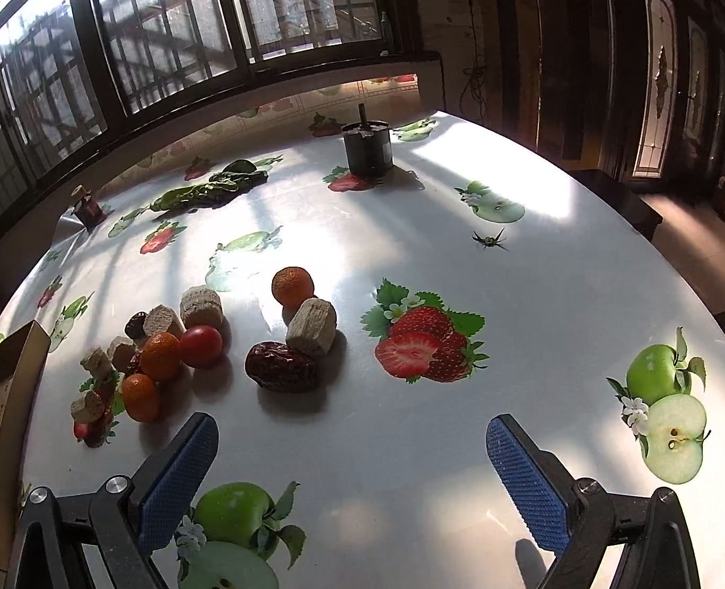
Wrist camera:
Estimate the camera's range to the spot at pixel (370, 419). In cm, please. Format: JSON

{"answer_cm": 16.6}

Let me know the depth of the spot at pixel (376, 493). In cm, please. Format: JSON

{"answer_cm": 13.6}

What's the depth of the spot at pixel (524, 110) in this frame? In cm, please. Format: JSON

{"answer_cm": 102.1}

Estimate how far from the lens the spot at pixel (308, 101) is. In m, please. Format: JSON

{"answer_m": 0.554}

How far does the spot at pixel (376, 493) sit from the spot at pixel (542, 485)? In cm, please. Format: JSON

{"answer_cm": 9.5}

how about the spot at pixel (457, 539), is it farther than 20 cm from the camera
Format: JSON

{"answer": false}

